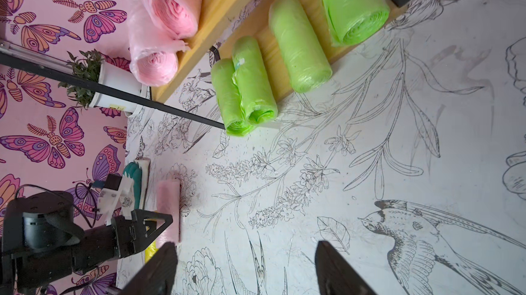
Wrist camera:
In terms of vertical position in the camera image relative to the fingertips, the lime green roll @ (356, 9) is further up.
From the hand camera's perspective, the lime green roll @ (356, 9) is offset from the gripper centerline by 11cm up.
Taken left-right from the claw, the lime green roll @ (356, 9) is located 13cm right.
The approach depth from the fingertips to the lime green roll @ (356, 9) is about 21cm.
